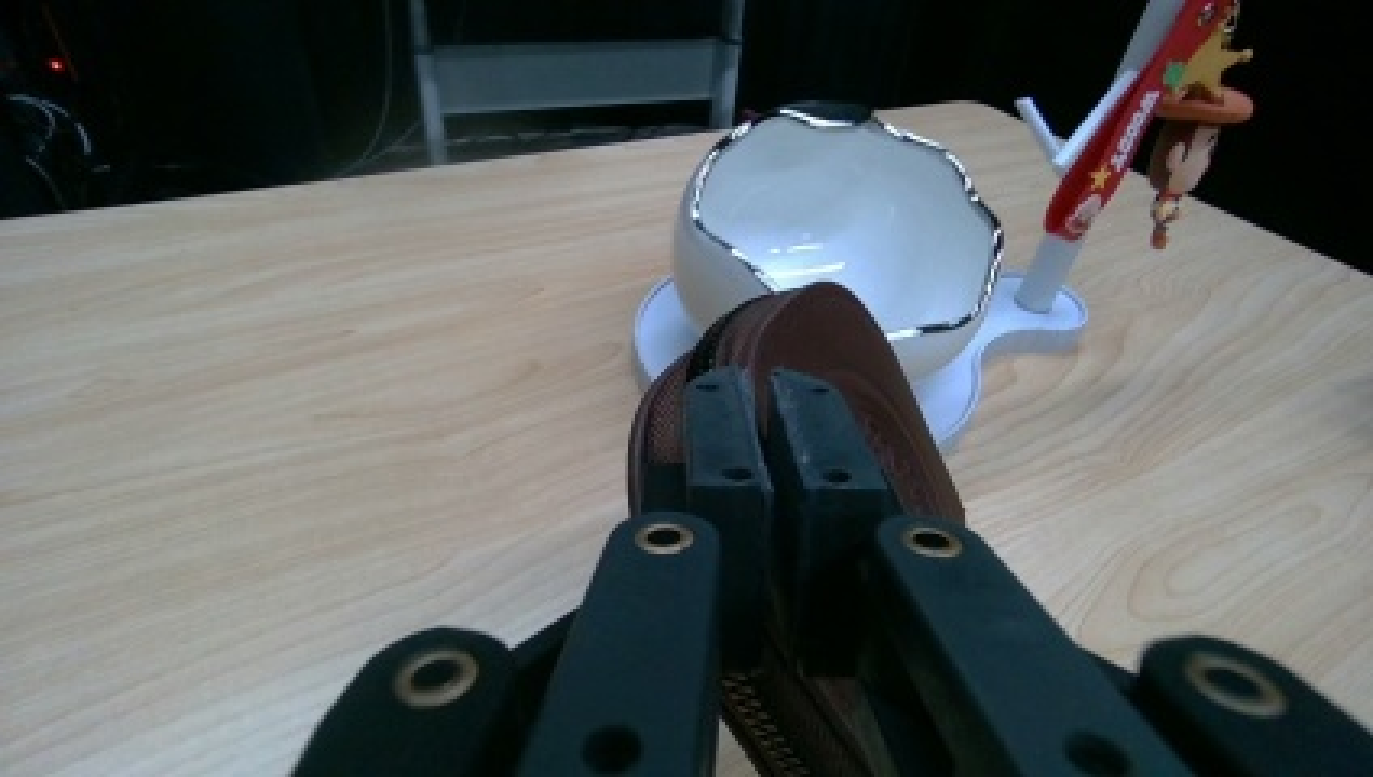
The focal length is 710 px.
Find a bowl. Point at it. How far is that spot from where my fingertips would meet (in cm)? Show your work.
Where the fingertips would meet: at (746, 435), depth ≈ 11.4 cm
Bowl: at (827, 199), depth ≈ 33.6 cm
Ahead = object depth - fingertip depth = 33.6 - 11.4 = 22.2 cm
Right of the fingertips ≈ 5.7 cm
Down from the fingertips ≈ -9.9 cm
Straight-line distance = √(ahead² + right² + down²) = √(22.2² + 5.7² + (-9.9)²) = 25.0 cm
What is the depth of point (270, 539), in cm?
25.1
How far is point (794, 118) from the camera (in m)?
0.28
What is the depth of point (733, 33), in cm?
172.7
